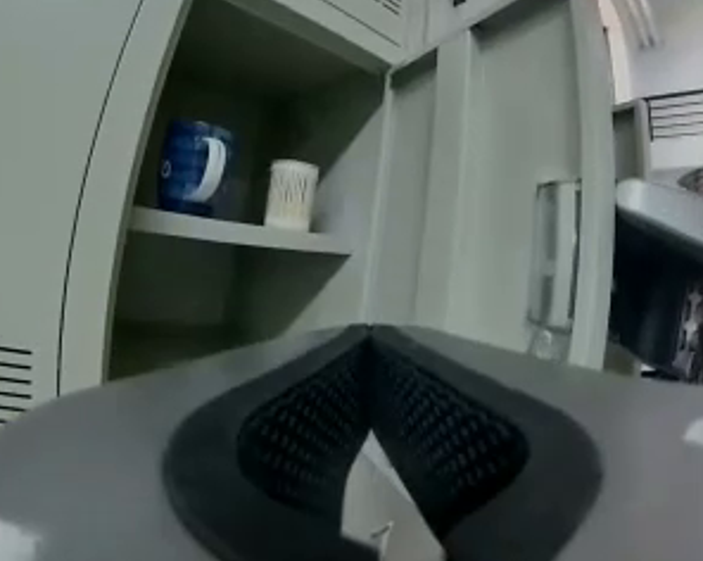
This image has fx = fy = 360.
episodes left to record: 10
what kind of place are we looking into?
an open metal locker or cabinet
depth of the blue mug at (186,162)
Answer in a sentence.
Looking through the camera, the blue mug at (186,162) is about 31.8 cm away.
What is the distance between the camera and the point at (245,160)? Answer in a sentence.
The estimated depth of the point at (245,160) from the camera is 60.1 cm.
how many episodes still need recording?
10 episodes
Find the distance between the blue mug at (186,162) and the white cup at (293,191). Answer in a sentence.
The direct distance between the blue mug at (186,162) and the white cup at (293,191) works out to 12.0 cm.
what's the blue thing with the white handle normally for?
holding drinks
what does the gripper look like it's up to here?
It seems to be reaching toward an open locker, maybe to pick up or place something.
